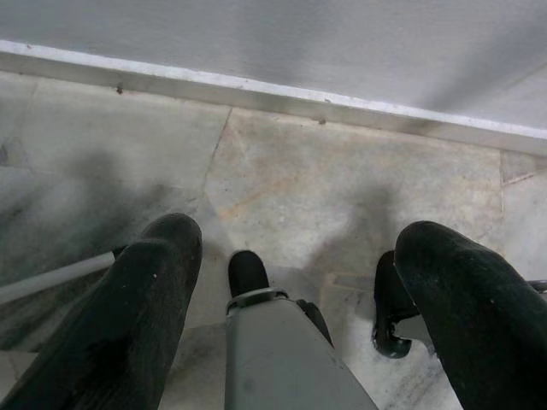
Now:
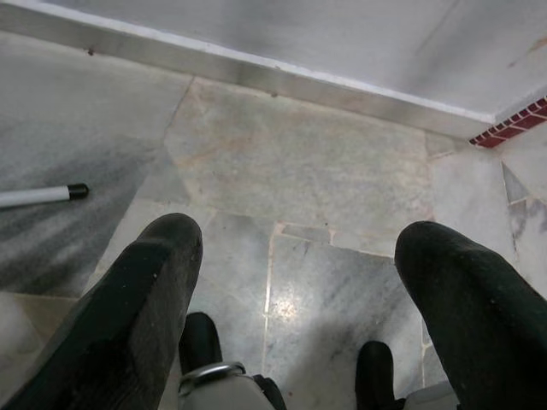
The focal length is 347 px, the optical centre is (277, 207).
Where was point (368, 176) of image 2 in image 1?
[430, 212]
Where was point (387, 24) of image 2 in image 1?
[470, 65]
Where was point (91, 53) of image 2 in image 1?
[119, 91]
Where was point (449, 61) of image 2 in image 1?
out of view
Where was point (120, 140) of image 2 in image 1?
[160, 191]
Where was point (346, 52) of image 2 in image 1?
[412, 87]
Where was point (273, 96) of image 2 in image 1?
[321, 123]
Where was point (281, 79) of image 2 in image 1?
[331, 110]
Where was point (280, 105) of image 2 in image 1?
[329, 134]
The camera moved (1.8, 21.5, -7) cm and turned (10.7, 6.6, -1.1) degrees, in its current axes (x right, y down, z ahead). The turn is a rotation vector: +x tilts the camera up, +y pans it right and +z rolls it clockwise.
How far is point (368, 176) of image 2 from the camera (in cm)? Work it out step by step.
Same point in image 1: (430, 212)
Lens distortion: small
Without the rotation = (430, 212) rotated by (-10.7, -6.6, 1.1) degrees = (386, 279)
Parallax in y = 279 − 176 = 103 px
Pixels from centre = 279 − 207 = 72 px
Depth = (focal length × move down − pixels from centre × move ahead) / parallax = (347 × 21.5 − 72 × (-7)) / 103 = (7460.5 − (-504)) / 103 = 7964.5 / 103 = 77.3 cm
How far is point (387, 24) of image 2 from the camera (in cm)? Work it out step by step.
Same point in image 1: (470, 65)
Lens distortion: small
Without the rotation = (470, 65) rotated by (-10.7, -6.6, 1.1) degrees = (414, 144)
Parallax in y = 144 − 24 = 120 px
Pixels from centre = 144 − 207 = -63 px
Depth = (focal length × move down − pixels from centre × move ahead) / parallax = (347 × 21.5 − (-63) × (-7)) / 120 = (7460.5 − 441) / 120 = 7019.5 / 120 = 58.5 cm
